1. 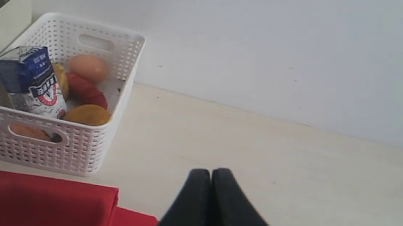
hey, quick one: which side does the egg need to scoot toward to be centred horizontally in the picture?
right
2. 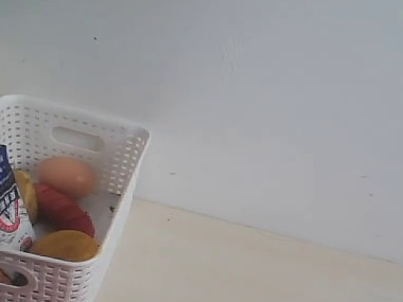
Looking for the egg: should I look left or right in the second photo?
left
